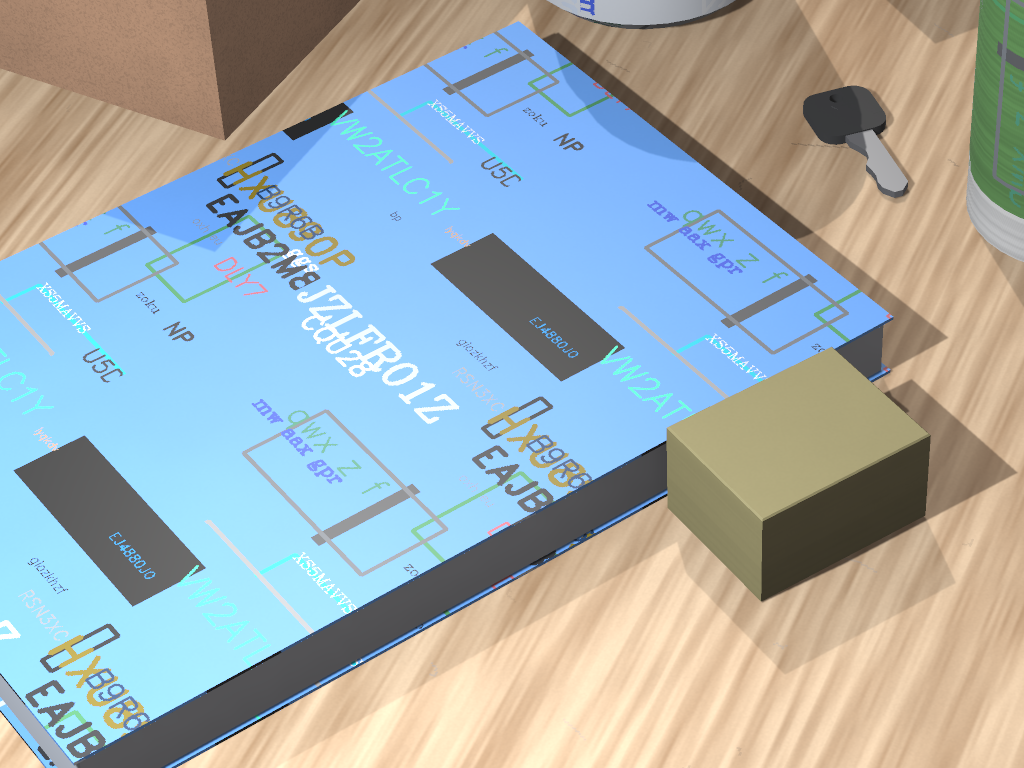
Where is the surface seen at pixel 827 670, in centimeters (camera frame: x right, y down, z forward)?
(7.6, 6.9, 73.6)

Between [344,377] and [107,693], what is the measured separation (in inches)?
4.64

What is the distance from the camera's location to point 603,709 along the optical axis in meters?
0.73

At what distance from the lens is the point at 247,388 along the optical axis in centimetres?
79.0

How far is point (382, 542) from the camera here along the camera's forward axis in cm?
74.7

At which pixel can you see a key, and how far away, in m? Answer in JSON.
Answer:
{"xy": [856, 129], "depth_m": 0.883}

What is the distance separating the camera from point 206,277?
0.82 m

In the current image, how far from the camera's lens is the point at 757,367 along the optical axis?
0.79m

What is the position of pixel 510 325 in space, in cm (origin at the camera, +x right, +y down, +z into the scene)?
(0.0, -1.5, 80.3)

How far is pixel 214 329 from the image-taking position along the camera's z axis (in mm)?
807

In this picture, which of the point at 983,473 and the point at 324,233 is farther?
the point at 324,233

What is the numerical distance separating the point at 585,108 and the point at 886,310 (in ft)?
0.35

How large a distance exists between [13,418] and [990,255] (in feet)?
0.89

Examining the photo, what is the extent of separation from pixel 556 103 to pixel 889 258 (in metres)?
0.10

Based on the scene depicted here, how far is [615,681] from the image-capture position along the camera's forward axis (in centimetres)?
73.7

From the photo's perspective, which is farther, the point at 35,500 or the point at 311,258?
the point at 311,258

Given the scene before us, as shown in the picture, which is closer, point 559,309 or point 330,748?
point 330,748

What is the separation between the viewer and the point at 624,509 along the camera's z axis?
77.7cm
